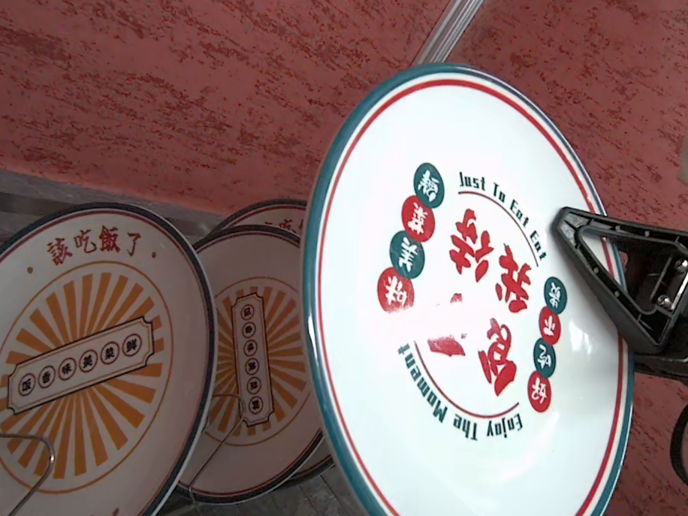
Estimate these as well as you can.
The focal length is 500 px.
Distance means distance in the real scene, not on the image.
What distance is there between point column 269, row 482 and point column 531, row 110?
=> The actual distance between point column 269, row 482 and point column 531, row 110 is close to 26.2 centimetres.
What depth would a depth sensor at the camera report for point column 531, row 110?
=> Point column 531, row 110 has a depth from the camera of 23.8 centimetres.
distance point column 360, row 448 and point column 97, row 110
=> The direct distance between point column 360, row 448 and point column 97, row 110 works out to 58.3 centimetres.
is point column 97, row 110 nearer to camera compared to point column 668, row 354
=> no
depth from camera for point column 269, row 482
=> The distance from the camera to point column 269, row 482 is 33.5 centimetres.
